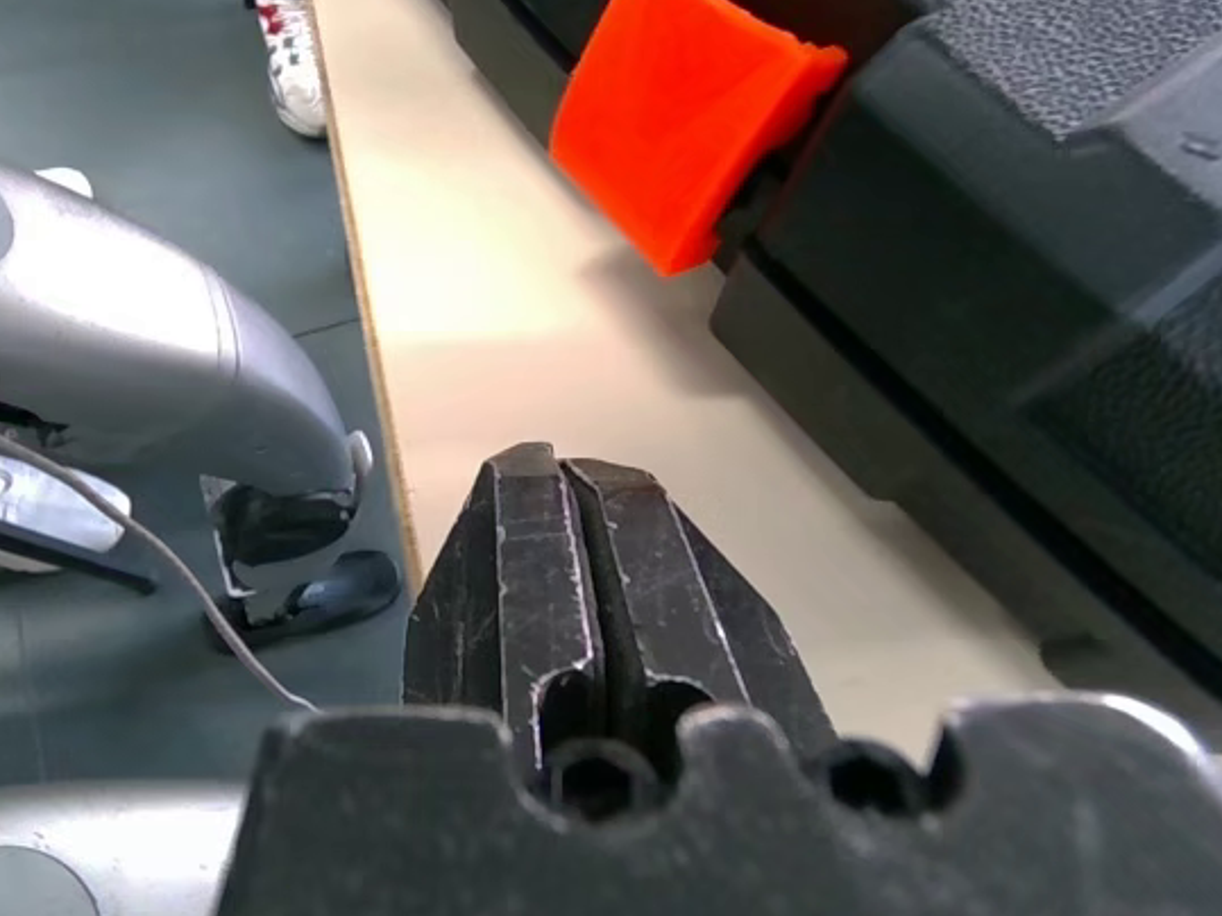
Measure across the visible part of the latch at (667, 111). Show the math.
Real span ≈ 3.5 cm
Opposite edges: (598, 209), (742, 8)
Span in the image = √((742 - 598)² + (209 - 8)²) = 247 px
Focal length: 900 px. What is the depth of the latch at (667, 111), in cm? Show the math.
Depth = focal length · real span / span in the image = 900 · 3.5 / 247 = 12.8 cm
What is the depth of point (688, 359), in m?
0.144
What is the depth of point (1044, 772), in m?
0.051
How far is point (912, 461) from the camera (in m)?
0.127
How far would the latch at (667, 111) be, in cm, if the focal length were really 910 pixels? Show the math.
Depth = focal length · real span / span in the image = 910 · 3.5 / 247 = 12.9 cm
